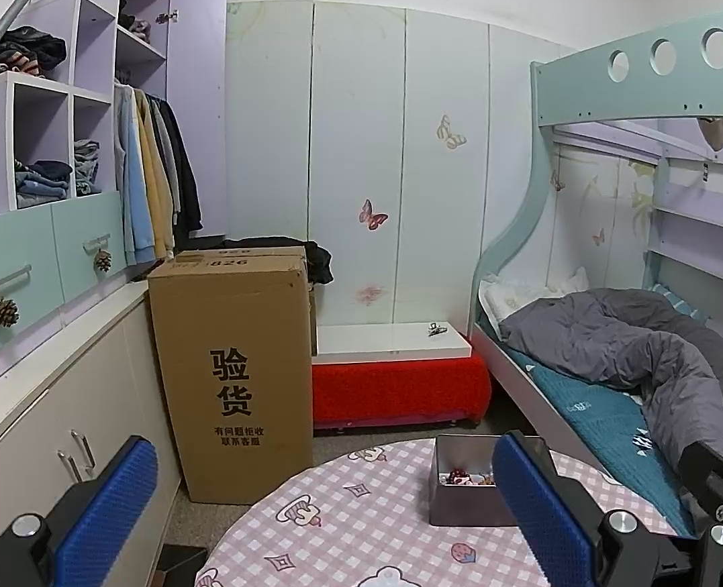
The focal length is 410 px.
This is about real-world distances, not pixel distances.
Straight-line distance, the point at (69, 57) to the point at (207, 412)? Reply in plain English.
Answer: Looks like 109.2cm.
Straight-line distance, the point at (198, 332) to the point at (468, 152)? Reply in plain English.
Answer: Looks like 136.5cm.
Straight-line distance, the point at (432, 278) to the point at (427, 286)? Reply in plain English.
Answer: Looks like 4.5cm.
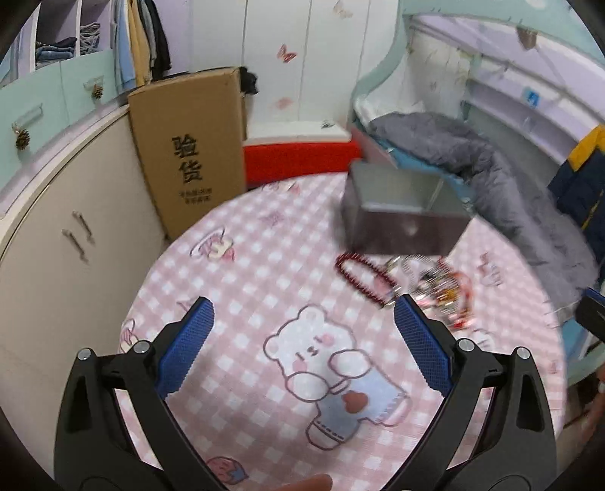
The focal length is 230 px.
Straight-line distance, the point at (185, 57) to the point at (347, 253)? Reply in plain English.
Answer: Looks like 148.9cm.
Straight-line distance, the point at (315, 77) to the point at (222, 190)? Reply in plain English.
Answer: Looks like 102.1cm.
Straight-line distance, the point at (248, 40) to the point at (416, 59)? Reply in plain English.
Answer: Looks like 124.3cm.
